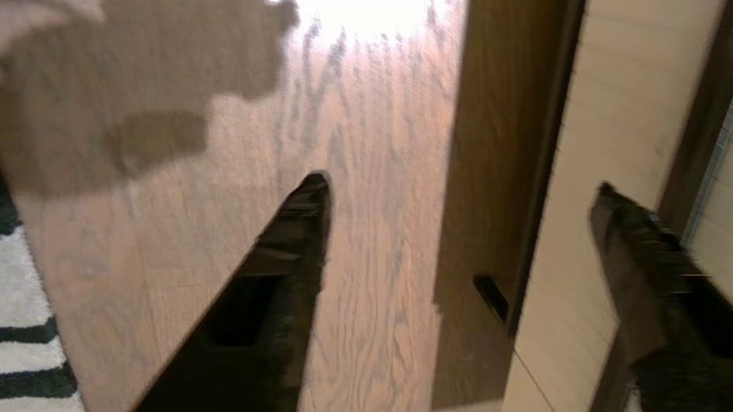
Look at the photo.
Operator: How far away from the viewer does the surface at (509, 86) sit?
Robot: Looks like 0.50 m.
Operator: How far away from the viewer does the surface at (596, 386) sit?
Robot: Looks like 0.36 m.
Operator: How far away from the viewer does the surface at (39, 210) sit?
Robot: Looks like 0.46 m.
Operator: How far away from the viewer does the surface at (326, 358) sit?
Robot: Looks like 0.60 m.
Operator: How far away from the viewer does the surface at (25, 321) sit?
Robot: Looks like 0.50 m.
